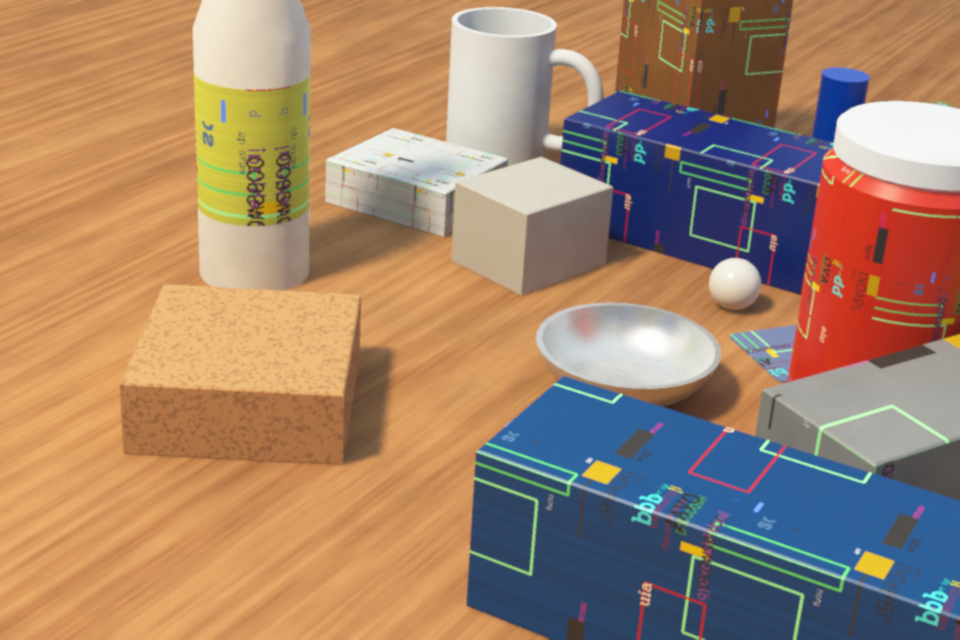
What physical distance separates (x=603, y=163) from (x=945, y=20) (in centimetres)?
64.4

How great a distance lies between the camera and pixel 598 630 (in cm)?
57.6

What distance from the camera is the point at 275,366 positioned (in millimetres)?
695

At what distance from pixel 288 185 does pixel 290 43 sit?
77 mm

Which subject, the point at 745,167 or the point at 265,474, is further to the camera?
the point at 745,167

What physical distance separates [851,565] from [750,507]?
43 millimetres

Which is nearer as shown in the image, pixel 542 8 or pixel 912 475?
pixel 912 475

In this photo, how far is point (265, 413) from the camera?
0.68m

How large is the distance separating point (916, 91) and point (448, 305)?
55.6cm

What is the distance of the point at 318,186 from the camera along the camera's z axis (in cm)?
98.3

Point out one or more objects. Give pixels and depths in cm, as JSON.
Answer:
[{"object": "box", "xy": [405, 178], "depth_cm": 92.6}, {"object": "block", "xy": [531, 224], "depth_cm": 84.0}]

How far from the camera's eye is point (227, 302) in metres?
0.75

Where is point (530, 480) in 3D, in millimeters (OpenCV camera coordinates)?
(18, 58, 566)

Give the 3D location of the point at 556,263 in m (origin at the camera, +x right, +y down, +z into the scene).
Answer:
(0.042, -0.031, 0.868)

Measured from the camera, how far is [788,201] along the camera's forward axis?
0.86 metres

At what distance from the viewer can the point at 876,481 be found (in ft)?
1.87

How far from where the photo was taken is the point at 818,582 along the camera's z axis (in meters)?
0.52
